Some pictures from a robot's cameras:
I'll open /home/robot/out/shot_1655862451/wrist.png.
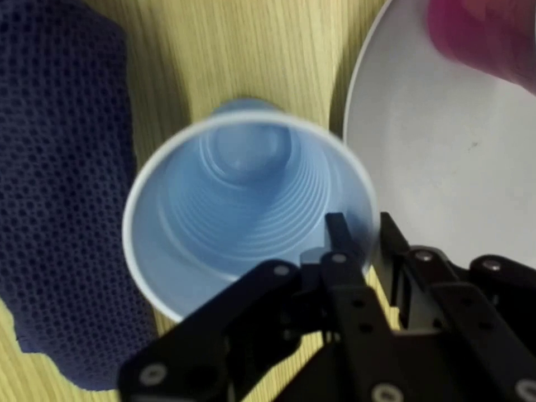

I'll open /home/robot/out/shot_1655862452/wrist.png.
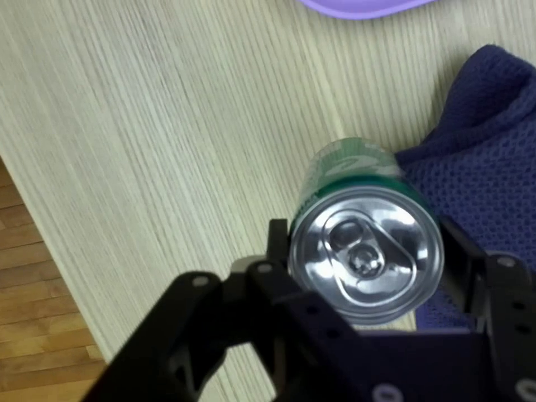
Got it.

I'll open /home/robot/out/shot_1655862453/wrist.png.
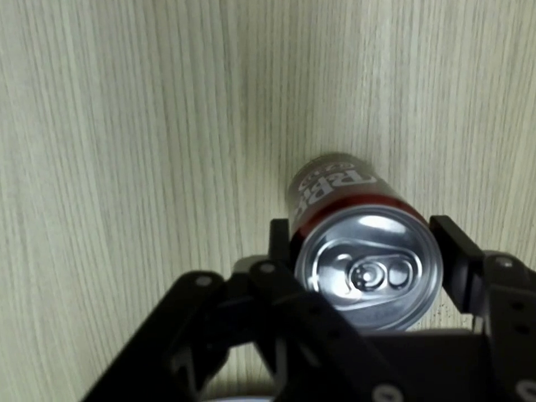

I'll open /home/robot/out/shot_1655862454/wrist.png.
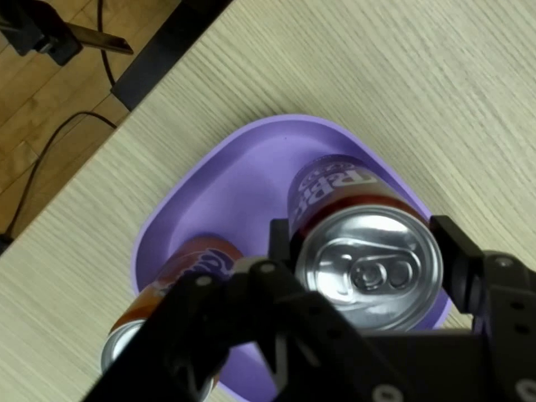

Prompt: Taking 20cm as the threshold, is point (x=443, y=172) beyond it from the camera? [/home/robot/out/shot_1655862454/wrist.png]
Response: yes

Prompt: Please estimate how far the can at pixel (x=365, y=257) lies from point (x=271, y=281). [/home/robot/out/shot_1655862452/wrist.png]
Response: It comes to 4.7cm.

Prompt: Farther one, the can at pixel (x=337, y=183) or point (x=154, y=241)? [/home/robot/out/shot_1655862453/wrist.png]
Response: That's point (x=154, y=241).

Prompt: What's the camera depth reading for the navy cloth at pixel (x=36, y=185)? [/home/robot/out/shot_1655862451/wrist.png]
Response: 19.1cm, roughly.

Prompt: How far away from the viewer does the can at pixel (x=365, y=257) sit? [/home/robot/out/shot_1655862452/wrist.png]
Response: 14.5cm.

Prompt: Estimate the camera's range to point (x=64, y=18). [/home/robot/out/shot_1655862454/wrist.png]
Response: About 99.2cm from the camera.

